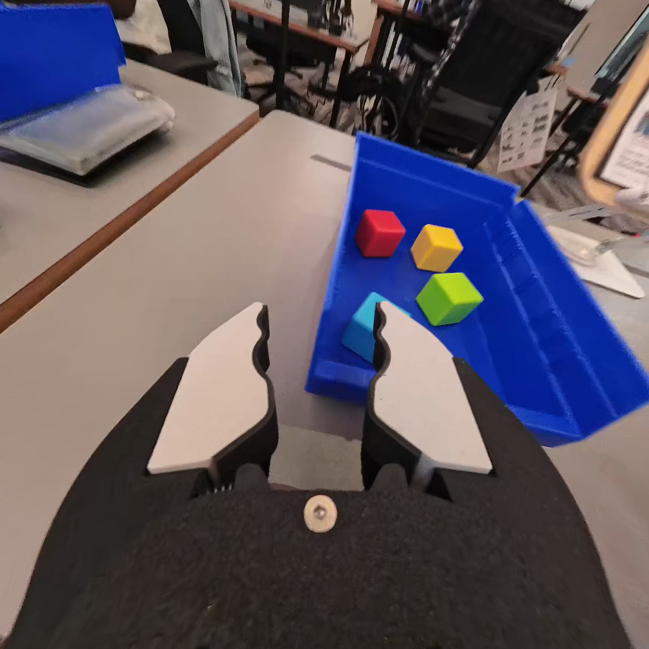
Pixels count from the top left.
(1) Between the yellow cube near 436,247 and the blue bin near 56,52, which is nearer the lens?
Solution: The yellow cube.
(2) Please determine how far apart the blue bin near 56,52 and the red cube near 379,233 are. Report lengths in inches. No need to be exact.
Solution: 21 in.
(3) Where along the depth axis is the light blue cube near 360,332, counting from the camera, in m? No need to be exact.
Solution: 0.23 m.
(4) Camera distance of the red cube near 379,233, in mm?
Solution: 313 mm.
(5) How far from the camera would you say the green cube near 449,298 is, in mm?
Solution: 269 mm.
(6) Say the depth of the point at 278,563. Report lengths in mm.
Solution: 43 mm.
